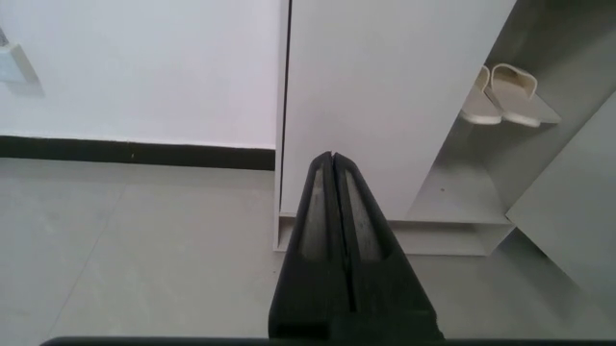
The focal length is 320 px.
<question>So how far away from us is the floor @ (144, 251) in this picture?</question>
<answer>0.709m</answer>
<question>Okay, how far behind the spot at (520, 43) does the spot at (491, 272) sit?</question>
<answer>0.123m</answer>
